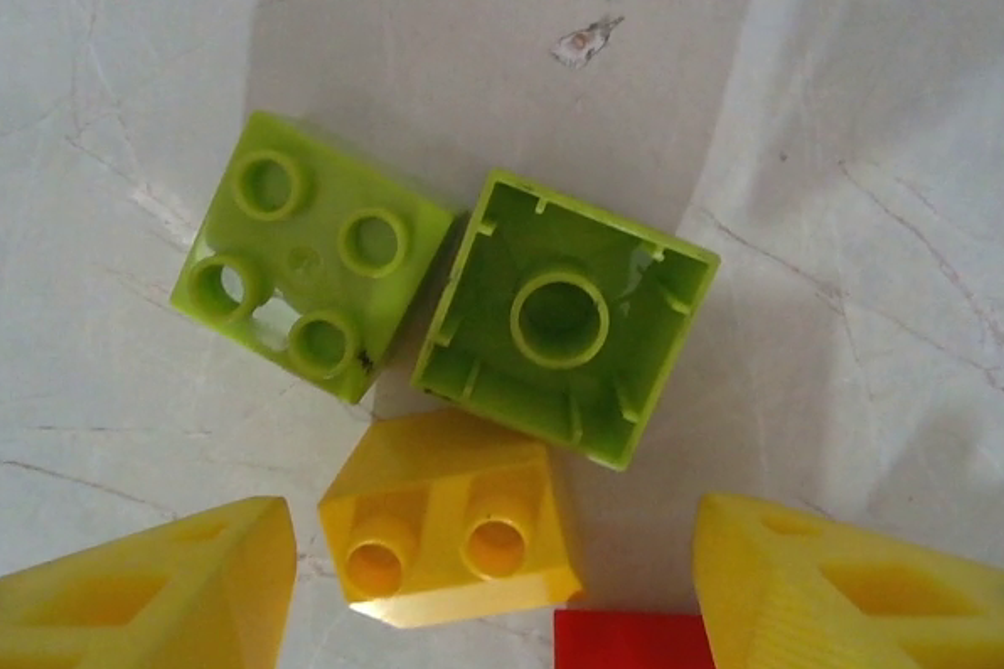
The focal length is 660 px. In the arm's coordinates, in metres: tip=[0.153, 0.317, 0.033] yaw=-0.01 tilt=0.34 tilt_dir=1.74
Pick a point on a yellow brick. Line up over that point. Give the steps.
Yellow brick: pixel (450, 531)
Going straight down, the gripper lands at: (491, 529)
Gap right in the image ~ -0.005 m
Gap up in the image ~ 0.003 m
Image right, in the arm's axes = (cos(yaw), sin(yaw)) = (cos(-0.01), sin(-0.01)) = (1.000, -0.010)
Image up, in the arm's axes = (-sin(yaw), cos(yaw)) = (0.010, 1.000)
Move = gap right * image right + gap up * image up = -0.005 * (1.000, -0.010) + 0.003 * (0.010, 1.000) = (-0.005, 0.003) m
Target = tip + move = (0.153, 0.317) + (-0.005, 0.003) = (0.148, 0.320) m
Length of the move = sqrt((-0.005)**2 + 0.003**2) = 0.006 m
Lined up before the move (within 0.02 m)? 0.006 < 0.02, so yes
